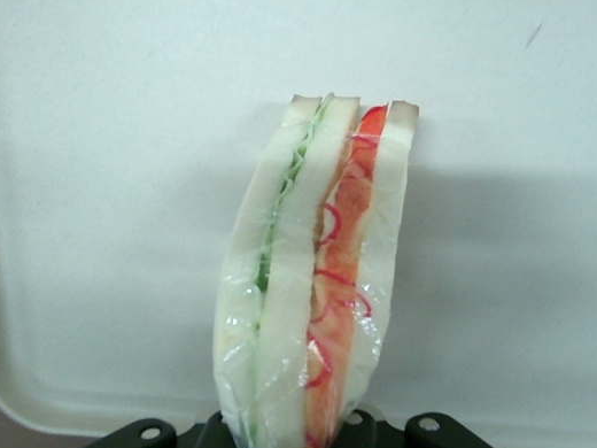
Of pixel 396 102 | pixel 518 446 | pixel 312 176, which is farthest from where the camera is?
pixel 518 446

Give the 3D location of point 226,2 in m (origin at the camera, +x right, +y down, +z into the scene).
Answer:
(-0.028, -0.088, 0.183)

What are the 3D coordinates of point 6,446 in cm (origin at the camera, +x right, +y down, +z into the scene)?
(-16.0, 12.2, 25.0)

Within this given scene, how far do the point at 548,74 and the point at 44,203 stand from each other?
22.8 cm

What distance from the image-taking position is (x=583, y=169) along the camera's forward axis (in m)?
0.189

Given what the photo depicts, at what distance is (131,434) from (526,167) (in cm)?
18.0

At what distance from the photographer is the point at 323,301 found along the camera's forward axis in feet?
0.372

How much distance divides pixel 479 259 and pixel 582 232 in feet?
0.159

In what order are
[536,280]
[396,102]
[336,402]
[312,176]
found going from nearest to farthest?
1. [336,402]
2. [312,176]
3. [396,102]
4. [536,280]

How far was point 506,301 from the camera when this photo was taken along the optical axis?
0.206 meters

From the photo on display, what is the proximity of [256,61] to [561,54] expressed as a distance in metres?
0.126

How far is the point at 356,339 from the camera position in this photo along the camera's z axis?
11.0 cm

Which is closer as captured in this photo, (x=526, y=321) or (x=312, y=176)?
(x=312, y=176)

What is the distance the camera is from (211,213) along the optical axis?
0.205 meters

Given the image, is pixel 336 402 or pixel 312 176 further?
pixel 312 176

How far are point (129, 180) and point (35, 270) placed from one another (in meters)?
0.066

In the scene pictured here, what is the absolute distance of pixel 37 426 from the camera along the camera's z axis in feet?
0.786

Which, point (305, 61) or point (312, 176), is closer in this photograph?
point (312, 176)

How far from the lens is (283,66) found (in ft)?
0.616

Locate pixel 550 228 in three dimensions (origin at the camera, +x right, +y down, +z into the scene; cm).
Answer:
(11.5, 0.2, 19.6)

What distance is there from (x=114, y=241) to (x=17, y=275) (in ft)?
0.169

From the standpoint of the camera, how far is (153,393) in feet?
0.760

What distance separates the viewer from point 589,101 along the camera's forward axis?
0.182 meters
